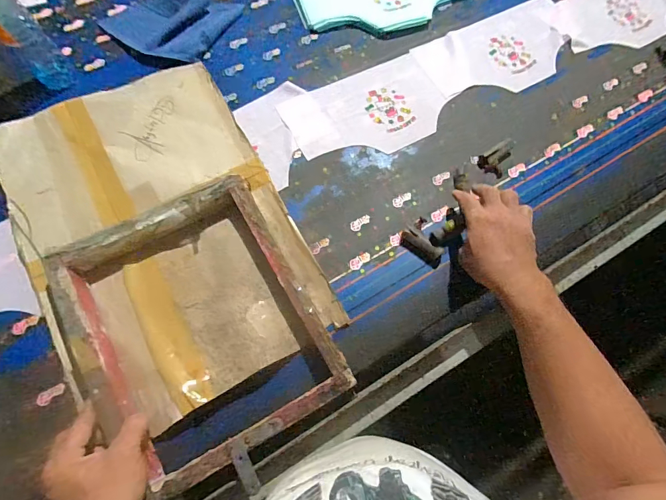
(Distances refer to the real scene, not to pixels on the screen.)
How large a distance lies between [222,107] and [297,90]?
12.6 cm

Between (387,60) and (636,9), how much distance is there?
52.7 cm

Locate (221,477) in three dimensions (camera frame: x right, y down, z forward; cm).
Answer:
(-13.4, 27.7, 45.9)

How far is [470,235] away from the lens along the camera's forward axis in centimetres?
45.6

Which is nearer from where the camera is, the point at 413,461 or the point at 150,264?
the point at 413,461

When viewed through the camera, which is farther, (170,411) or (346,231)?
(346,231)

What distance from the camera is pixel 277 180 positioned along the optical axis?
22.96 inches

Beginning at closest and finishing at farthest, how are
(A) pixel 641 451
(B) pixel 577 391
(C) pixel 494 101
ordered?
1. (A) pixel 641 451
2. (B) pixel 577 391
3. (C) pixel 494 101

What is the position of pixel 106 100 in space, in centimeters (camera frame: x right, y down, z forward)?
(-36.4, -24.2, 63.9)

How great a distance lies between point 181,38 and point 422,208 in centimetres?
52.8

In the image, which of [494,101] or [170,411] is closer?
[170,411]

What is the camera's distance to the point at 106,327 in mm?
502

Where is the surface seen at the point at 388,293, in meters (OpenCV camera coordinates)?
(0.080, 0.062, 0.524)

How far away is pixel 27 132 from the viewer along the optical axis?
2.057 feet

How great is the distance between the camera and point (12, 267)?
563 mm

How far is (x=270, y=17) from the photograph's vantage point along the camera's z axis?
0.709 meters

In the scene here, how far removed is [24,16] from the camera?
0.577 metres

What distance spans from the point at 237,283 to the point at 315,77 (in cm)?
38.7

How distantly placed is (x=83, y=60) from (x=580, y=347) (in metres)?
0.861

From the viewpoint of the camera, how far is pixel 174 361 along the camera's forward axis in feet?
1.579

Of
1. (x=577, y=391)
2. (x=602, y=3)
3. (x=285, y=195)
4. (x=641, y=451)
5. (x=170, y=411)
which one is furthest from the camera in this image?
(x=602, y=3)

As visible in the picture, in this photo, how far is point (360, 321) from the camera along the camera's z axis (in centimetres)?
50.8

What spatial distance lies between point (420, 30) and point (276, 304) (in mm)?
571
